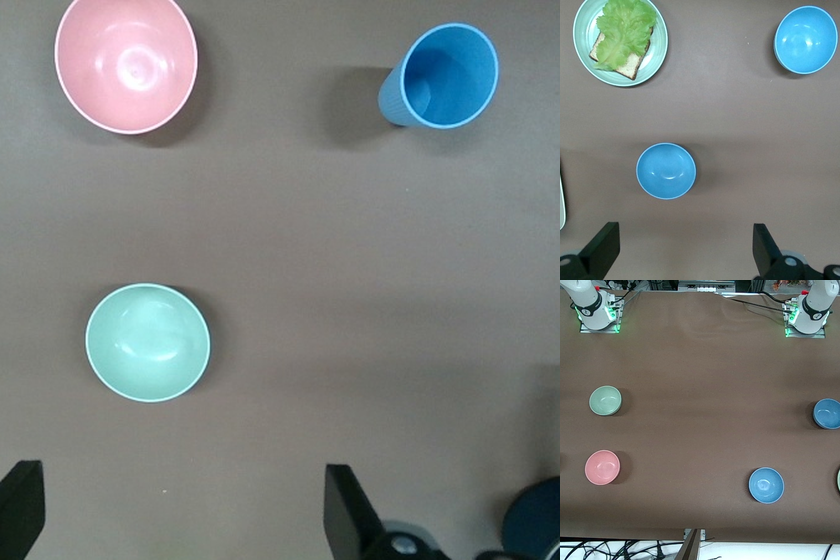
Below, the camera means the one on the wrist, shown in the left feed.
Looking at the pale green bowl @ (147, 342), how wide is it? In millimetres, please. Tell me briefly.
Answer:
The pale green bowl @ (147, 342) is approximately 140 mm in width.
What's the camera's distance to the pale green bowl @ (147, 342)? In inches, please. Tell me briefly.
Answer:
In this image, the depth of the pale green bowl @ (147, 342) is roughly 22.6 in.
